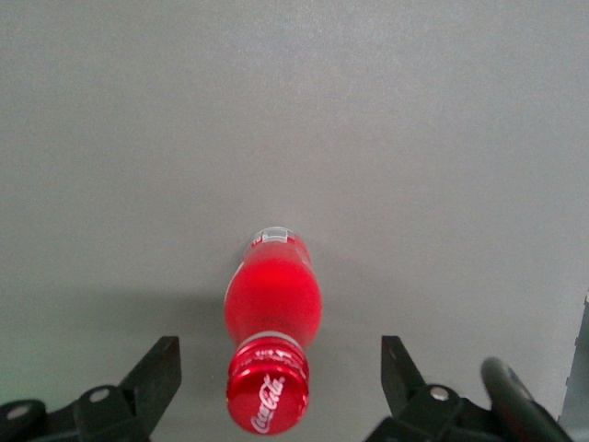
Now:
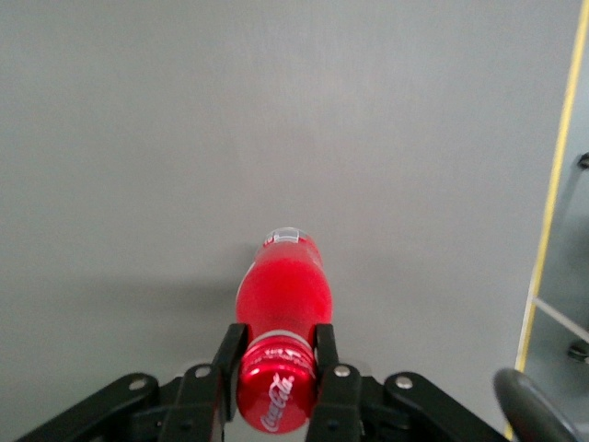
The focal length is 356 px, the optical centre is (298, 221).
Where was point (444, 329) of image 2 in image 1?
[484, 253]
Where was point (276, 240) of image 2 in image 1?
moved
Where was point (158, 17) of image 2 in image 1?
out of view
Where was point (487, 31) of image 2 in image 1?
out of view
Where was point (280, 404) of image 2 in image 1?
moved
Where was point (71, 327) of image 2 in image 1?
out of view
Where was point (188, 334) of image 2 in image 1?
[112, 241]
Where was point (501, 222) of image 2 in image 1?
[575, 94]
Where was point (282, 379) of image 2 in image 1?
moved
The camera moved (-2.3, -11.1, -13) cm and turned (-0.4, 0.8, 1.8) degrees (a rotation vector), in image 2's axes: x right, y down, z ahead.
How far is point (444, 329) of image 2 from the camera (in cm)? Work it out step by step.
Same point in image 1: (484, 253)
Lens distortion: small
With the camera's turn undone = (484, 253) rotated by (0.4, -0.8, -1.8) degrees = (478, 245)
Disparity in y = 245 - 329 = -84 px
Pixels from centre = 245 - 221 = 24 px
Depth = (focal length * move down - pixels from centre * move ahead) / disparity = (356 * (-11.1) - 24 * (-13)) / (-84) = (-3951.6 - (-312)) / (-84) = -3639.6 / (-84) = 43.3 cm
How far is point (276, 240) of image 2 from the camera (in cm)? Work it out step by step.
Same point in image 1: it moved, so can't triangulate
Depth: about 23.6 cm
